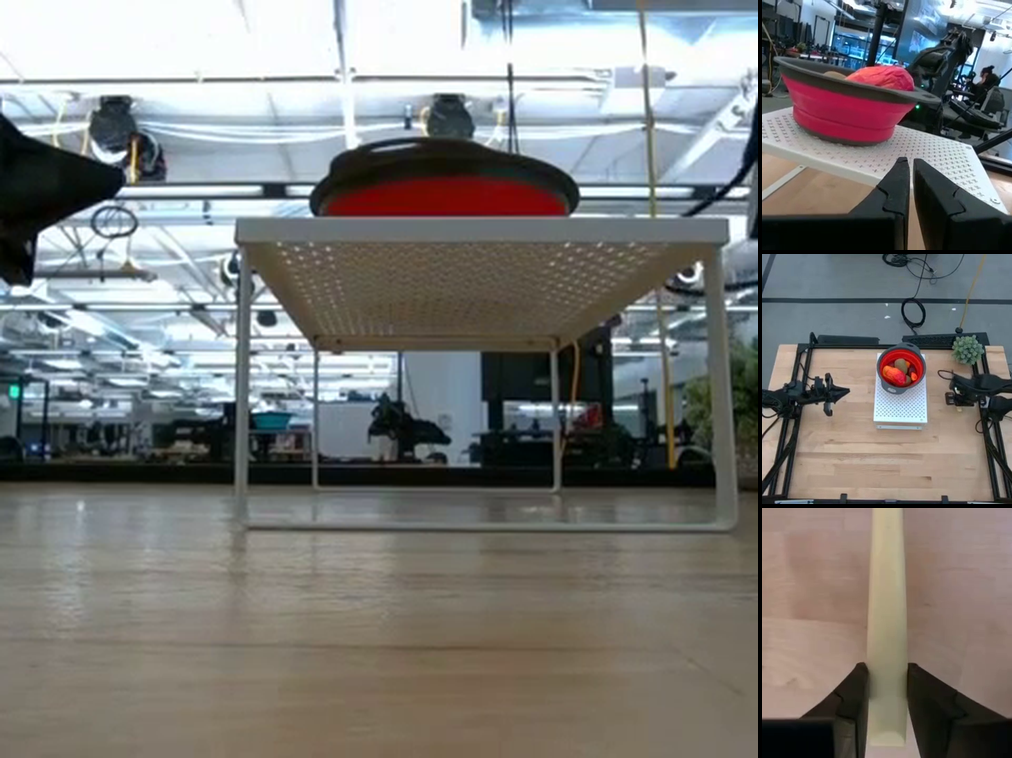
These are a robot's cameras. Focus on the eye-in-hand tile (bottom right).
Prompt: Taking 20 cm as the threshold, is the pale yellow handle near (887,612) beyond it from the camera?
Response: No.

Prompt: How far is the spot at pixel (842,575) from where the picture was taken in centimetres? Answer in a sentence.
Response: It's about 11.8 cm away.

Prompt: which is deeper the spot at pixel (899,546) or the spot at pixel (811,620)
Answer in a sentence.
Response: I'd go with the spot at pixel (811,620).

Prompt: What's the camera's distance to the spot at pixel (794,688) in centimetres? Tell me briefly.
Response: 14.3 cm, roughly.

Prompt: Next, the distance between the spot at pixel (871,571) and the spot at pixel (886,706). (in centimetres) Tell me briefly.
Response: Approximately 6.0 cm.

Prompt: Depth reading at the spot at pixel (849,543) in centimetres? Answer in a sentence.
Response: That's 11.3 cm.

